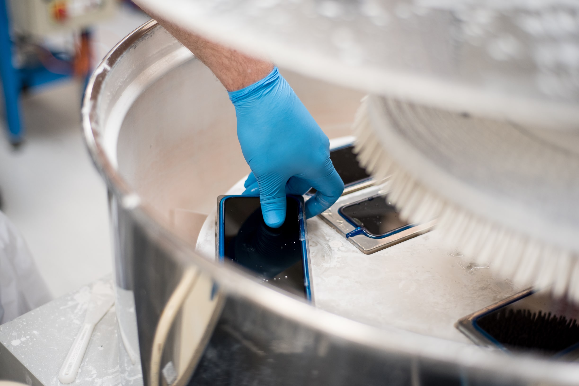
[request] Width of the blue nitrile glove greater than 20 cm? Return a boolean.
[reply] False
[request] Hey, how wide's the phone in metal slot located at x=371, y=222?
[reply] 7.4 cm.
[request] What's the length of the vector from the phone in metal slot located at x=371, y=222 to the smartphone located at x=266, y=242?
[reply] 13.0 cm.
